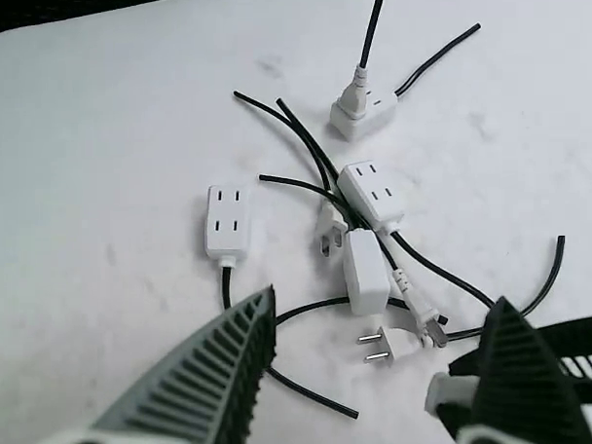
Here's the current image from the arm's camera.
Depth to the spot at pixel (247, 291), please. 270 millimetres
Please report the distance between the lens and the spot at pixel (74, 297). 266 millimetres
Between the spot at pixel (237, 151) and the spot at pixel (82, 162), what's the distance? 104 millimetres
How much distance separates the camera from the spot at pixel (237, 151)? 306 millimetres
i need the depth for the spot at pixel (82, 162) 298 millimetres
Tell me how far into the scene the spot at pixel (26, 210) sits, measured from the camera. 285 millimetres
